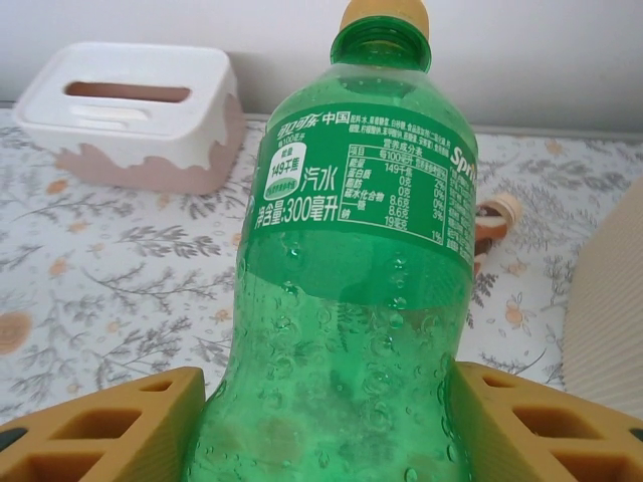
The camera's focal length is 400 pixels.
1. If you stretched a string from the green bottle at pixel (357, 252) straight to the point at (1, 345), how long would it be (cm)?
Just about 40.5cm.
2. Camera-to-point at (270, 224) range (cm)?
It's about 8.5cm away.
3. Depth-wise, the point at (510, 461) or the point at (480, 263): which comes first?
The point at (510, 461) is closest.
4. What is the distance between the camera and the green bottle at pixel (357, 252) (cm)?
Close to 7.7cm.
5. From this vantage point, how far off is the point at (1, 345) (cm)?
Its depth is about 34.5cm.
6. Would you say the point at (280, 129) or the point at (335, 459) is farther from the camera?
The point at (280, 129) lies farther out.
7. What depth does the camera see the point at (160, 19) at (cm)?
Its depth is about 42.4cm.
